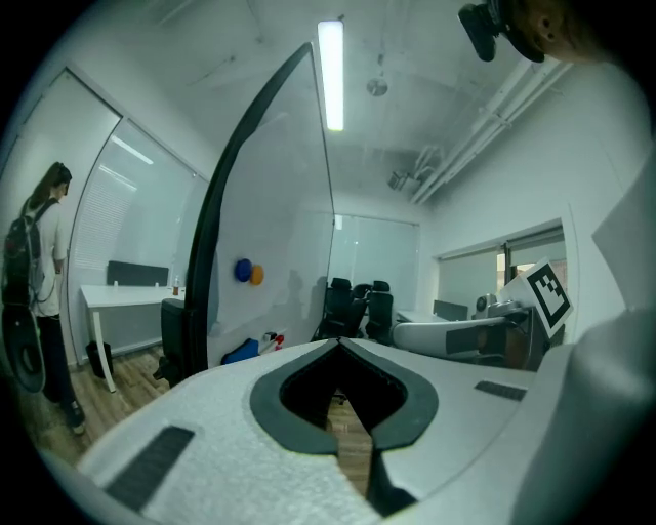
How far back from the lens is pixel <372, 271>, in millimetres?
2582 millimetres
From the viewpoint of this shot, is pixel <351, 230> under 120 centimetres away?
no
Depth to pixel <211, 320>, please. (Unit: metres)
0.126 metres
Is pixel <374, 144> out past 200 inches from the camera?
no
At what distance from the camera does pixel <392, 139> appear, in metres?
2.116 metres
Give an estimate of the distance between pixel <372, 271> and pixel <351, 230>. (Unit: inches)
31.8 inches
